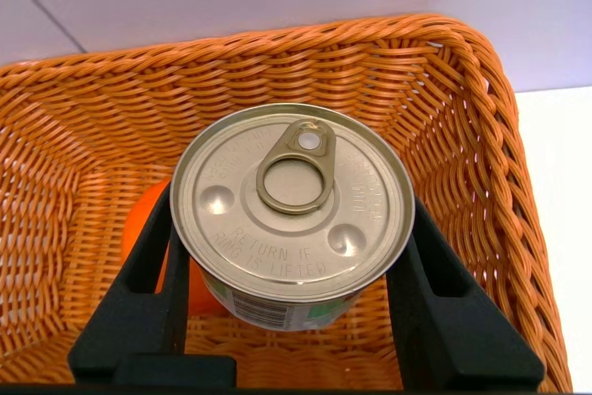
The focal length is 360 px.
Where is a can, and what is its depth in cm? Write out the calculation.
Position in the image: (293, 193)
Edge pixels: (207, 127), (366, 286)
Apparent size = √((366 − 207)² + (286 − 127)²) = 225 px
Actual size ≈ 6.7 cm
Distance from the camera = focal length × actual size ÷ apparent size = 360 × 6.7 ÷ 225 = 10.7 cm
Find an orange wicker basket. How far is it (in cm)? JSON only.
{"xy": [69, 129], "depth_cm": 24.2}
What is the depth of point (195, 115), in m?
0.224
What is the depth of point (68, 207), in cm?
26.1
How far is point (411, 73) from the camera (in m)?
0.191
